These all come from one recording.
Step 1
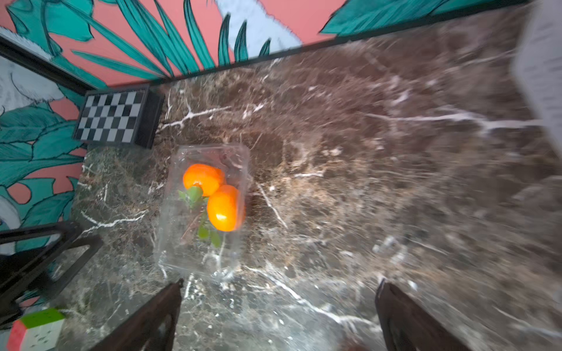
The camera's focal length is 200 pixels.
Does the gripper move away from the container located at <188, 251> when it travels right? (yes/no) Yes
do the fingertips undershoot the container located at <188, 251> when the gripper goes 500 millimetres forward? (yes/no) No
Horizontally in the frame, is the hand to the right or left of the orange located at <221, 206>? Right
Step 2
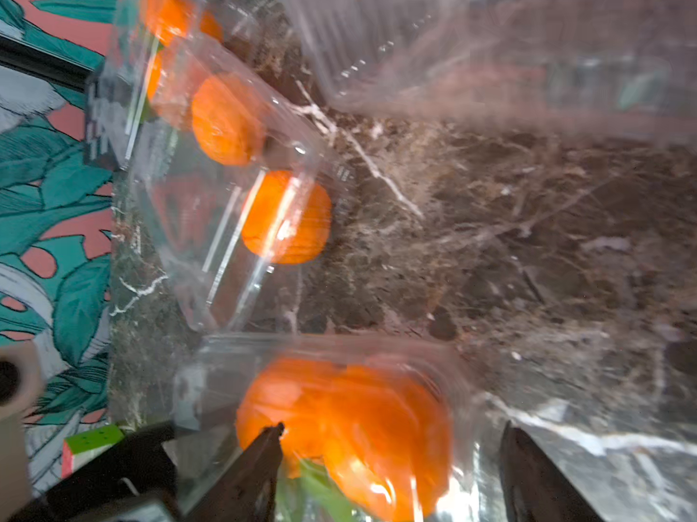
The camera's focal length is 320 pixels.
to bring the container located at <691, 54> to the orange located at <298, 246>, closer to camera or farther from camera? Farther
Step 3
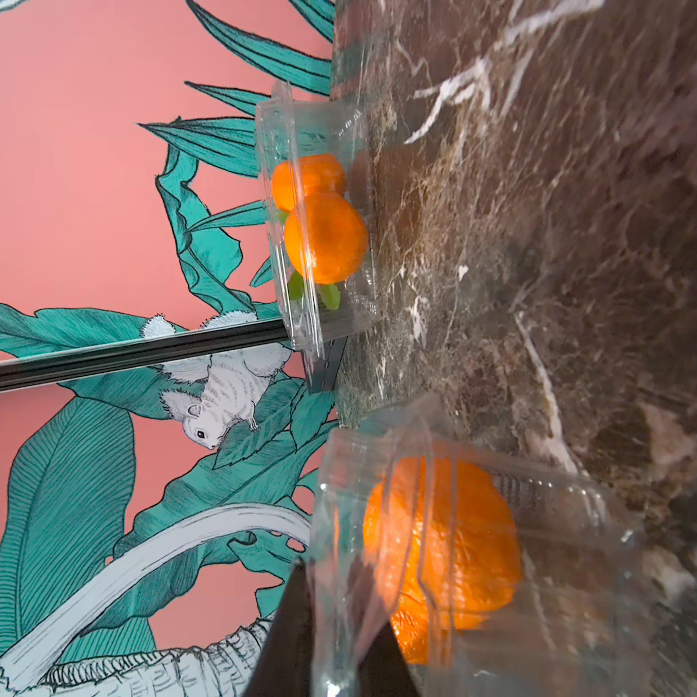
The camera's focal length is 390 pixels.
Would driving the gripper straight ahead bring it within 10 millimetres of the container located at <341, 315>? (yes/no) No
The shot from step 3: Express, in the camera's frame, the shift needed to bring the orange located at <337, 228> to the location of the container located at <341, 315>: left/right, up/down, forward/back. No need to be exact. Right by 3 millimetres / down by 56 millimetres / forward by 24 millimetres
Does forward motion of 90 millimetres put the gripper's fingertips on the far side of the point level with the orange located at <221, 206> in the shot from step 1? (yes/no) No
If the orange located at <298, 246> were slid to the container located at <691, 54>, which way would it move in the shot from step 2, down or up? Up
